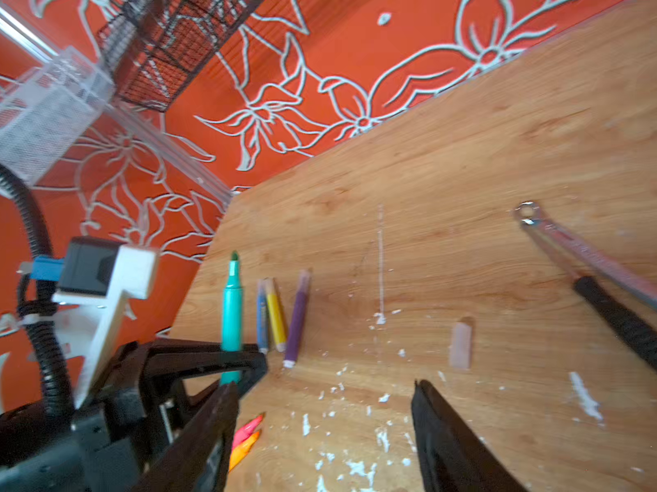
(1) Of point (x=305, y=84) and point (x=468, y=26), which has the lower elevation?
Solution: point (x=468, y=26)
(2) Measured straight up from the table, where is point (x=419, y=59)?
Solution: 5 cm
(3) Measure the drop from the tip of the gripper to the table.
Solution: 20 cm
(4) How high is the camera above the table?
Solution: 28 cm
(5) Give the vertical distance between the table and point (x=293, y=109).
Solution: 10 cm
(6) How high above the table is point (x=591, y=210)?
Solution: 0 cm
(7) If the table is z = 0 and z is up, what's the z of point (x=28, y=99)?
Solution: 41 cm
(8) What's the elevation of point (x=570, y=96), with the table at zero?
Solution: 0 cm
